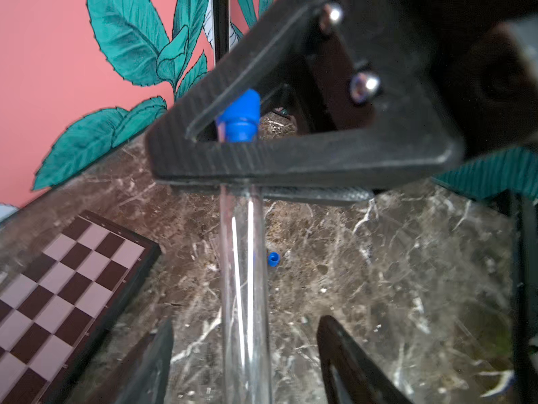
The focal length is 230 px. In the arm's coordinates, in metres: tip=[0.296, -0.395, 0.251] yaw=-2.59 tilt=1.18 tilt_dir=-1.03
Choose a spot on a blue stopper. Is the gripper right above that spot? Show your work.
Blue stopper: pixel (241, 116)
Where the gripper would land: (235, 378)
Gap right in the image ~ -0.001 m
Gap up in the image ~ 0.051 m
Image right, in the arm's axes = (cos(yaw), sin(yaw)) = (cos(-2.59), sin(-2.59)) = (-0.852, -0.524)
Image up, in the arm's axes = (-sin(yaw), cos(yaw)) = (0.524, -0.852)
Move = gap right * image right + gap up * image up = -0.001 * (-0.852, -0.524) + 0.051 * (0.524, -0.852) = (0.028, -0.043) m
Target = tip + move = (0.296, -0.395) + (0.028, -0.043) = (0.324, -0.438) m
Distance to move = sqrt(0.028**2 + (-0.043)**2) = 0.051 m
Lined up (within 0.02 m)? 0.051 >= 0.02, so no
